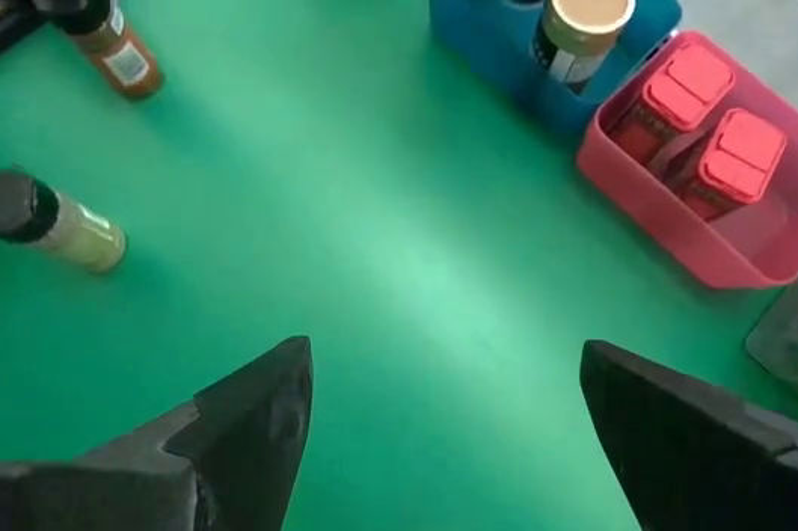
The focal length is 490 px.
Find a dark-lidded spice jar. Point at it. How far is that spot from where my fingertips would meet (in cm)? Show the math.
Where the fingertips would meet: at (450, 357), depth ≈ 10.9 cm
Dark-lidded spice jar: at (21, 211), depth ≈ 30.3 cm
Forward = object depth - fingertip depth = 30.3 - 10.9 = 19.4 cm
Right of the fingertips ≈ -24.9 cm
Down from the fingertips ≈ -5.7 cm
Straight-line distance = sqrt(forward^2 + right^2 + down^2) = sqrt(19.4^2 + (-24.9)^2 + (-5.7)^2) = 32.1 cm
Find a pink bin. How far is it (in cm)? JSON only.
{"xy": [758, 249], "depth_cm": 41.9}
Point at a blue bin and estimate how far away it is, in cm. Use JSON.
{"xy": [483, 27], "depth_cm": 40.8}
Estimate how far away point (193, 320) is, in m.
0.398
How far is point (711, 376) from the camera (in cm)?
39.8
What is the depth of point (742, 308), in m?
0.411
